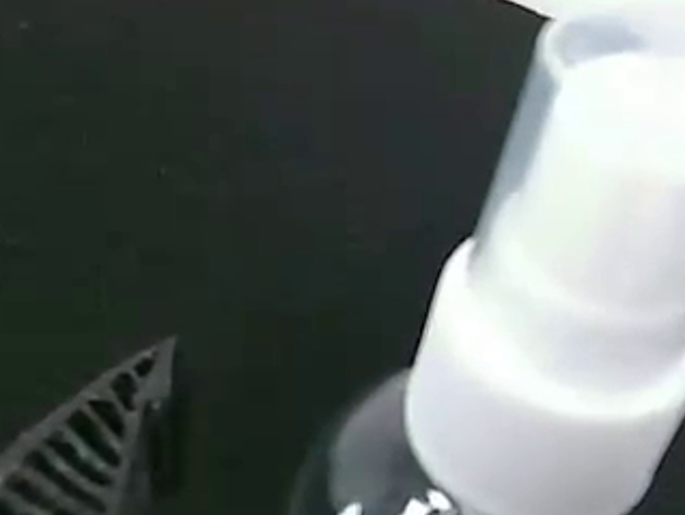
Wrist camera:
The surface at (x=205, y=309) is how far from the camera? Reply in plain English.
Roughly 231 mm from the viewpoint.
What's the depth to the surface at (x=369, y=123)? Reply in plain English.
285 mm.
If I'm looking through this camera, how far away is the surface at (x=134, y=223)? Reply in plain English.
Its depth is about 247 mm.
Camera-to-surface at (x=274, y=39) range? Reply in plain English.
Approximately 307 mm.
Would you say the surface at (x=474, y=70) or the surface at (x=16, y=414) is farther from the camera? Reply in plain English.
It's the surface at (x=474, y=70).
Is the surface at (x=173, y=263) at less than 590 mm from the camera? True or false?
true
